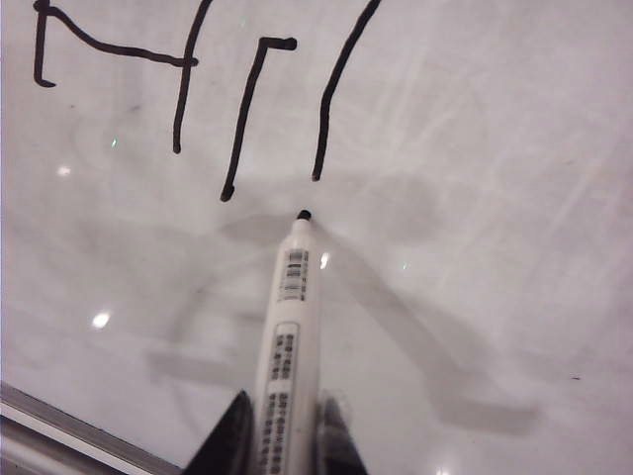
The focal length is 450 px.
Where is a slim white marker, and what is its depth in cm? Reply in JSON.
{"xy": [287, 383], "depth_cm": 9.8}
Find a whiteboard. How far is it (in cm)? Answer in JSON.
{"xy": [469, 202], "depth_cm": 15.5}
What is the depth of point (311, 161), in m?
0.16
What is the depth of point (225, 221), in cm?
18.3
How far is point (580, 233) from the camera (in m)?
0.15
